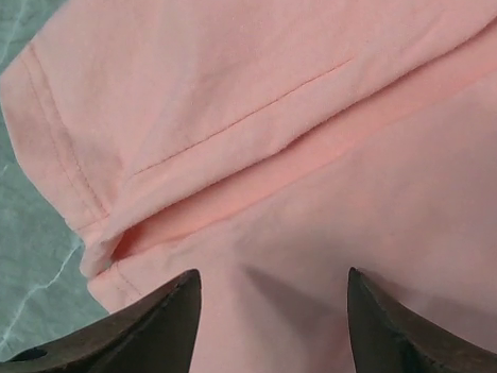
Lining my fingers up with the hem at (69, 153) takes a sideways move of 10 cm left.
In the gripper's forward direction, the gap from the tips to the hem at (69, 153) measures 7 cm.
